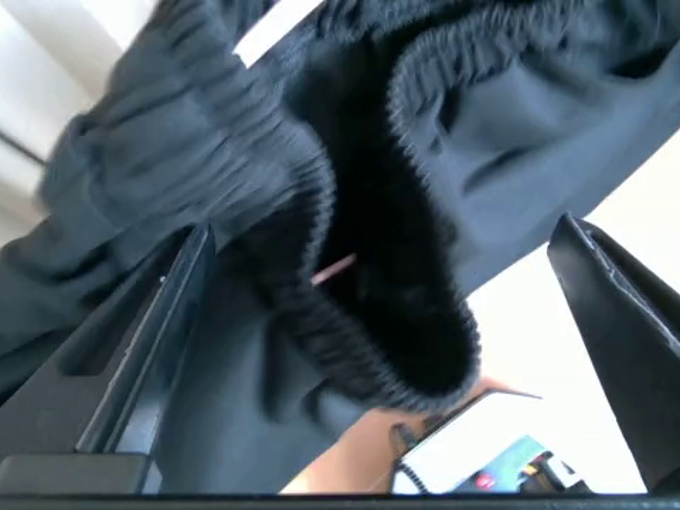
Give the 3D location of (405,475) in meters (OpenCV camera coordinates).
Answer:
(0.130, 0.441, 0.918)

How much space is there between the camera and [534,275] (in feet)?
4.24

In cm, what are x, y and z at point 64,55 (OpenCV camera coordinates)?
(-43.0, -31.0, 72.1)

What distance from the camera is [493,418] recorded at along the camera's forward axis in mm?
938

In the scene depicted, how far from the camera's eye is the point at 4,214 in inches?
32.21

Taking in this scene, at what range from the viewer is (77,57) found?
28.51 inches

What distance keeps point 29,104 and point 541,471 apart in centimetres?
112.3

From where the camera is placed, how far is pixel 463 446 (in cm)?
92.6

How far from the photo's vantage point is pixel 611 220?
1.33 metres

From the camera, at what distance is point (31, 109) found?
0.71m

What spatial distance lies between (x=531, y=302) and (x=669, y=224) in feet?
1.55

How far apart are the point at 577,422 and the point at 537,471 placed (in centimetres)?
13.0

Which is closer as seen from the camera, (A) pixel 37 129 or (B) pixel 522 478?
(A) pixel 37 129

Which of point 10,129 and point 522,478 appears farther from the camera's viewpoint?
point 522,478

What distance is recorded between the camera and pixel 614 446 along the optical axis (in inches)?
36.32

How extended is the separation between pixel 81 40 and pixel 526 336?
118.9cm

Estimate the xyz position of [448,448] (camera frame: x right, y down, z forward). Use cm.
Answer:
(21.8, 39.2, 92.8)

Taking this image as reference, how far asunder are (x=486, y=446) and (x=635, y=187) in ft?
3.07

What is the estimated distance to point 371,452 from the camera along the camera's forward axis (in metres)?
1.12

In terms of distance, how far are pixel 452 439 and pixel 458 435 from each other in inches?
0.57
